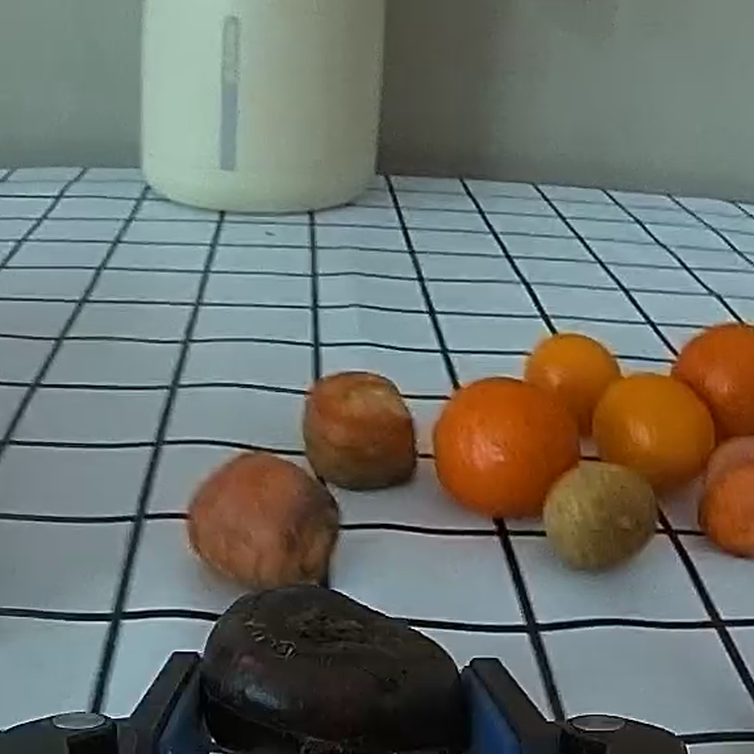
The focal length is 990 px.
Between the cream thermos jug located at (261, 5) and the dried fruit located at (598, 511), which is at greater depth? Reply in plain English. In terms of distance to the camera, between the cream thermos jug located at (261, 5) and the dried fruit located at (598, 511) the larger belongs to the cream thermos jug.
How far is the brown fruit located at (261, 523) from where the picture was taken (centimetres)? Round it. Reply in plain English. The z-distance from the camera to the brown fruit located at (261, 523) is 21 cm.
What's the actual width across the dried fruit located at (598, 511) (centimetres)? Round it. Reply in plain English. The span of the dried fruit located at (598, 511) from edge to edge is 3 cm.
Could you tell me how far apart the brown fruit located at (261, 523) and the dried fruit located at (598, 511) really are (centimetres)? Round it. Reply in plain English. As the crow flies, the brown fruit located at (261, 523) to the dried fruit located at (598, 511) is 8 cm.
